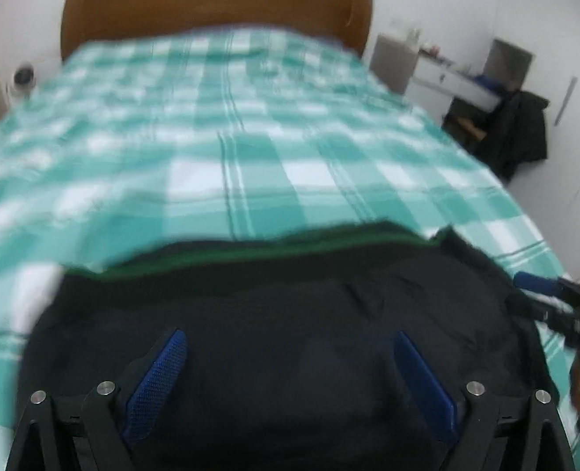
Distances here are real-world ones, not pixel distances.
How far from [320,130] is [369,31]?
4.995 feet

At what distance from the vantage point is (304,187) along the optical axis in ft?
1.26

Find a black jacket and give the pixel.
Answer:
[291, 299]

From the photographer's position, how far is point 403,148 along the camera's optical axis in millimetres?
573

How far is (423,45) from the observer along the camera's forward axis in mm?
1330

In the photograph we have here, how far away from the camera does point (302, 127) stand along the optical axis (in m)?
0.56

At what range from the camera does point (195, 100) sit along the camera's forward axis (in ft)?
2.02

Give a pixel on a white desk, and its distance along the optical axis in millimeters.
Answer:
[454, 79], 1262 millimeters

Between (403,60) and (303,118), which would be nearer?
(303,118)

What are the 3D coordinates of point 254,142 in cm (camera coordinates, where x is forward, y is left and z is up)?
(46.5, 6.3, 16.7)

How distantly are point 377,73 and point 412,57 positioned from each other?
35.7 cm

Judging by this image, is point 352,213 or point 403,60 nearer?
point 352,213

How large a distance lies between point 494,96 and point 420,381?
2.15 m

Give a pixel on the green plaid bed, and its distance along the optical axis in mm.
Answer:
[247, 141], 464 mm

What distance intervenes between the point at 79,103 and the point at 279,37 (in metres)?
0.90

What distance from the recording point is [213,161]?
1.303 feet

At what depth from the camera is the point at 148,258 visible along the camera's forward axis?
0.20 meters

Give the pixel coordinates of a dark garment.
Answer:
(515, 136)

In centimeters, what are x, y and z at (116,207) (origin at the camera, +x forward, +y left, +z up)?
(28.9, 21.6, 3.9)

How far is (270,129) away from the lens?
1.709ft
